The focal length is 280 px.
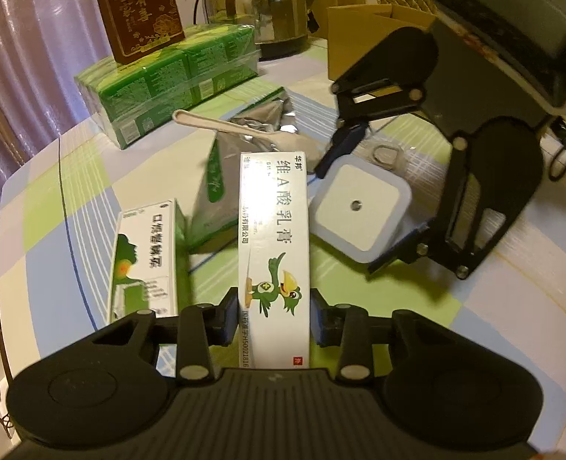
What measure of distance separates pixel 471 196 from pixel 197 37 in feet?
1.32

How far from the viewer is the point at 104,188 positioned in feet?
0.87

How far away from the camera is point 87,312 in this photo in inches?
6.95

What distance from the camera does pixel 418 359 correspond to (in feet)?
0.20

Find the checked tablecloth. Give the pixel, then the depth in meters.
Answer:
(59,199), 0.260 meters

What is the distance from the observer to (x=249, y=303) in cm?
13.3

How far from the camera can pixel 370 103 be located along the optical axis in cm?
15.6

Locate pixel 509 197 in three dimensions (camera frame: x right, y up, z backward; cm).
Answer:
(10.9, 1.5, -9.9)

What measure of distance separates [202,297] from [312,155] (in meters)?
0.15

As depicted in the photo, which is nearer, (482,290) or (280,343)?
(280,343)

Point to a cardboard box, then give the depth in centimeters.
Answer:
(369,33), 28.3 centimeters

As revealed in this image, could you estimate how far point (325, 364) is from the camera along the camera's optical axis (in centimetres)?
15.3

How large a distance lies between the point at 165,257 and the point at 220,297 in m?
0.05

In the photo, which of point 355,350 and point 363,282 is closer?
point 355,350

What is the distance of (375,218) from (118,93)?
30.4 centimetres

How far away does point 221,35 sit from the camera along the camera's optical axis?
31.6 centimetres

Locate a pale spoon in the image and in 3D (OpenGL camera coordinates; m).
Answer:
(221, 123), at (-0.052, 0.090, -0.218)

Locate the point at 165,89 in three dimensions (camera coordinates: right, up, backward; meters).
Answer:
(-0.150, 0.181, -0.298)

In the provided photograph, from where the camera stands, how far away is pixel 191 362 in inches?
2.55

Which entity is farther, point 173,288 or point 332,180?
point 332,180
